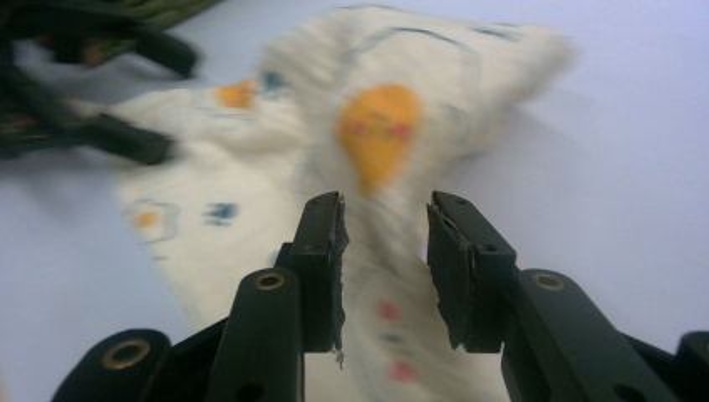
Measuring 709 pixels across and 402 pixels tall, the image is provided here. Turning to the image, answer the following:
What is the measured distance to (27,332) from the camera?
0.169 metres

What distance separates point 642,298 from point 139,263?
9.27 inches

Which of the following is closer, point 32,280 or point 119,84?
point 32,280

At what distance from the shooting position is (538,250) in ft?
0.563

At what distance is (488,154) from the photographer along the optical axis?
0.202 meters

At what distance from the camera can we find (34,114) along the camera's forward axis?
6.68 inches

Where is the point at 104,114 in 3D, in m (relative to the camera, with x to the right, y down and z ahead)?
(-0.129, -0.045, 0.187)

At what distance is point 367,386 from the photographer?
0.473ft

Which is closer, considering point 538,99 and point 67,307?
point 67,307

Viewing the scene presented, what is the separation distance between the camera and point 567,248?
171 millimetres

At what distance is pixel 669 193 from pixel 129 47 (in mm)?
323

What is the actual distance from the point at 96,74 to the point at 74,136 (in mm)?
113

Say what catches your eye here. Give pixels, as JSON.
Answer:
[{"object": "cloth", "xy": [377, 126]}]

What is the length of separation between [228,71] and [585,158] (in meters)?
0.231

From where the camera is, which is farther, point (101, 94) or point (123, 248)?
point (101, 94)

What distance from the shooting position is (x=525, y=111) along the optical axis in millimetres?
217

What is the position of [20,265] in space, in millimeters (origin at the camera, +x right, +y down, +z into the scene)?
(-172, 33, 187)

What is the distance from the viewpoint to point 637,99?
21.5cm
